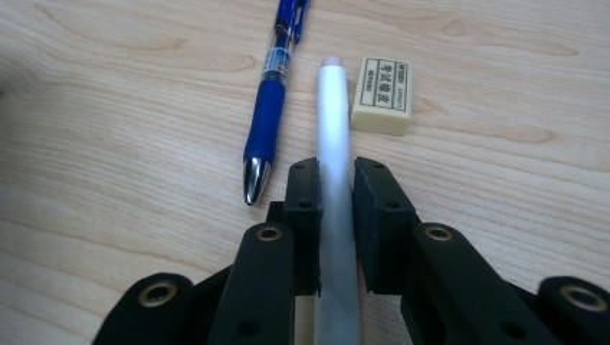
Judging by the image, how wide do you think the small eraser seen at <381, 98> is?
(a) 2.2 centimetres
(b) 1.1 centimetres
(a) 2.2 centimetres

